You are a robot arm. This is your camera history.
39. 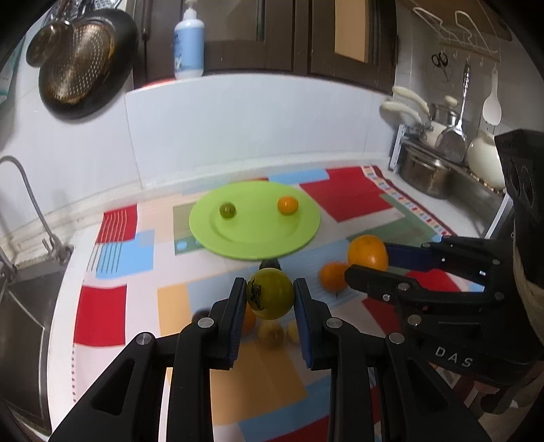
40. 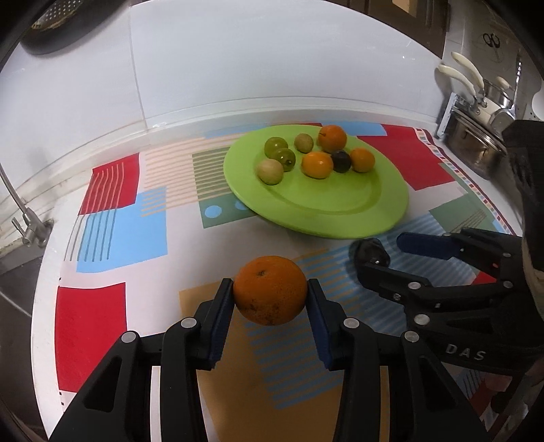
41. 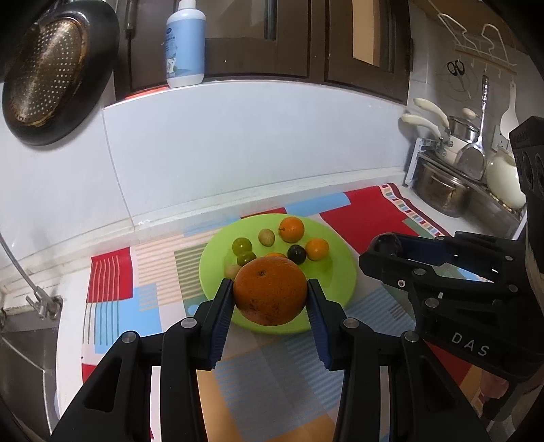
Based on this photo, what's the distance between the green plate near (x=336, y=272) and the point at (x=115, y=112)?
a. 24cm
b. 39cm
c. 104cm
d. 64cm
b
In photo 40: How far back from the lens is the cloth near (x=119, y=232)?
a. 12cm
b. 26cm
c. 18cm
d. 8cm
c
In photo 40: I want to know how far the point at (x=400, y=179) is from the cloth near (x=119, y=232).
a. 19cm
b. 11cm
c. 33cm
c
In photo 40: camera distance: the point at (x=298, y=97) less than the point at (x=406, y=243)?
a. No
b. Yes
a
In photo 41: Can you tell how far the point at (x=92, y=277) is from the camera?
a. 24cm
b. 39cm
a
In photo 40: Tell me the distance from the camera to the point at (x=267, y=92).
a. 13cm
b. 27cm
b
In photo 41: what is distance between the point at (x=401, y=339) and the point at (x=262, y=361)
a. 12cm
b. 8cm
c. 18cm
c
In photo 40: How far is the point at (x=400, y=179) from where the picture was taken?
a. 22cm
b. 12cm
a
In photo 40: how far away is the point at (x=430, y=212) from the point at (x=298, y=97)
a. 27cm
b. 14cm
a
